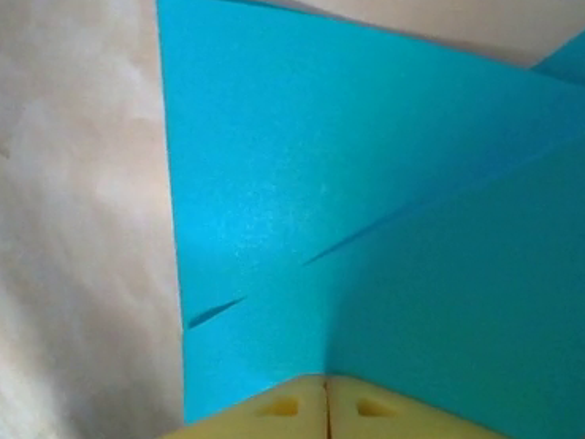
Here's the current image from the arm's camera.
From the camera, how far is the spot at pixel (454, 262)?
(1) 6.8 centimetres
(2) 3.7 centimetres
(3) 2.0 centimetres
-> (1) 6.8 centimetres
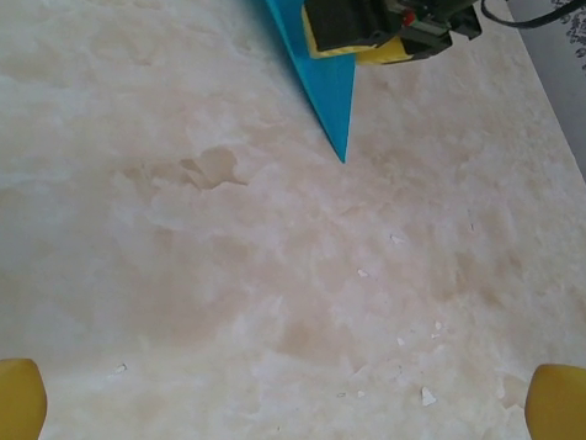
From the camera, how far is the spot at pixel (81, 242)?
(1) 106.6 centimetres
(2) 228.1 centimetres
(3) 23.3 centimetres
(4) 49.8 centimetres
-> (3) 23.3 centimetres
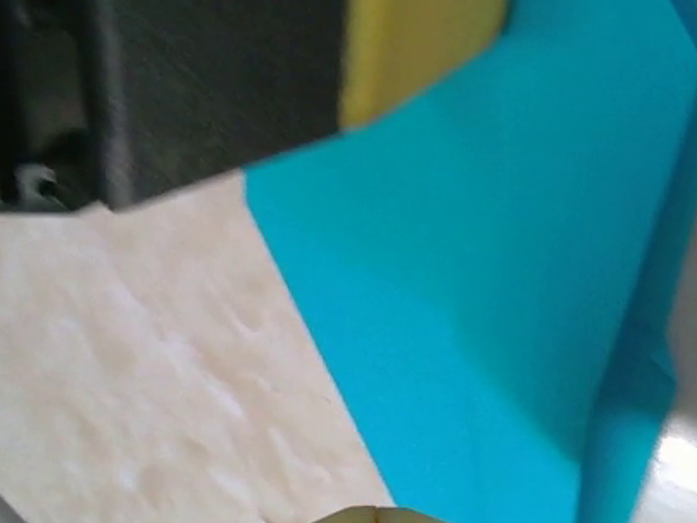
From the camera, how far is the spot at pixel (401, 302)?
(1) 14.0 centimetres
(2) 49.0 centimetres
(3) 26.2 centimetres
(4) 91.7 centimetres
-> (1) 14.0 centimetres
